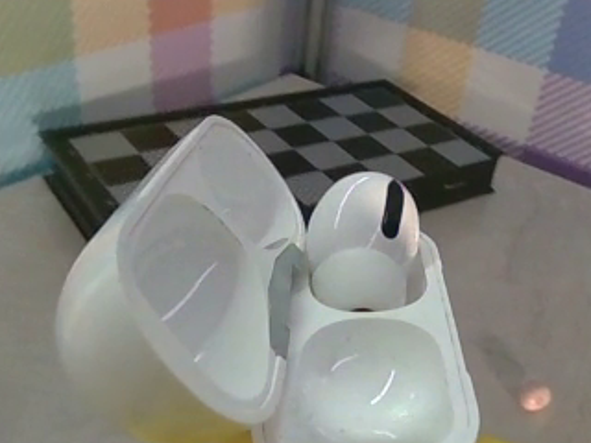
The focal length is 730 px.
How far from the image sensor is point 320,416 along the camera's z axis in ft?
0.211

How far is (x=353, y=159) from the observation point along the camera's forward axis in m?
0.613

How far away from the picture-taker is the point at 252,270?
0.261 ft

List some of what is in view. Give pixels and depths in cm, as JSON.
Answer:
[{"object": "open charging case", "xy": [181, 292], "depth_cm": 6.6}]

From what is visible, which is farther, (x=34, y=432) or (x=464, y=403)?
(x=34, y=432)

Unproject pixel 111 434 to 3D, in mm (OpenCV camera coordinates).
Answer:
(-98, 115, 404)

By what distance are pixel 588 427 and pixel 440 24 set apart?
0.523 m

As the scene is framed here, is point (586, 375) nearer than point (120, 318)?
No

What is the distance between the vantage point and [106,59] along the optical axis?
674 millimetres

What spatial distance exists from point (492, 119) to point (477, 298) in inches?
13.92

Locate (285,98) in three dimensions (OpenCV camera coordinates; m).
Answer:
(-0.008, -0.119, 0.703)

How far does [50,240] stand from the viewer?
1.803 feet

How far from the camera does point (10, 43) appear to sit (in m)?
0.588

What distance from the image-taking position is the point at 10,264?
52.2cm

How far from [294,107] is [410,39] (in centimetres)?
23.6

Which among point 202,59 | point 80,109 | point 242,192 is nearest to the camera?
point 242,192

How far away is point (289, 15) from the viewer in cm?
88.2

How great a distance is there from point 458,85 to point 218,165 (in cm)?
78.5
